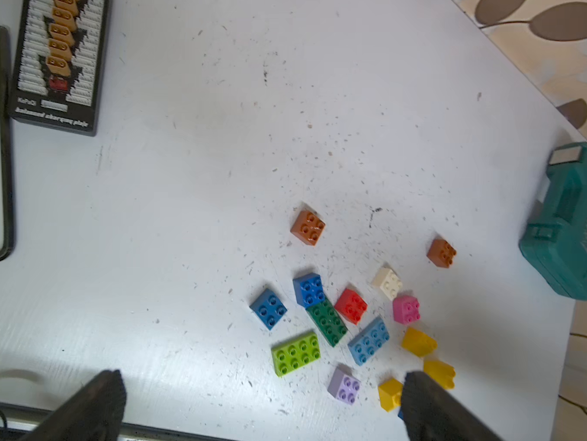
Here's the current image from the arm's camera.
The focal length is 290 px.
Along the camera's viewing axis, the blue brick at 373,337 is 41.2 cm out.
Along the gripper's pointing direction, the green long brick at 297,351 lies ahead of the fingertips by 19.7 cm.
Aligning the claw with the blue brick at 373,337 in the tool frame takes 15.7 cm right and 23.4 cm down.
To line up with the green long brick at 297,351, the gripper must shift right.
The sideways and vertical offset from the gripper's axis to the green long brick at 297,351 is 4.4 cm right and 21.5 cm down.
